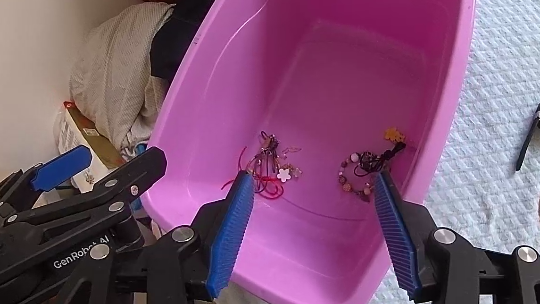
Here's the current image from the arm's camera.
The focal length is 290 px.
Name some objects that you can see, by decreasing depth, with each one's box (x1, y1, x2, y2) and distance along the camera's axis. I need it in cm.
1. striped cloth: [70, 2, 172, 159], 74.5 cm
2. beaded bracelet: [338, 128, 406, 202], 38.4 cm

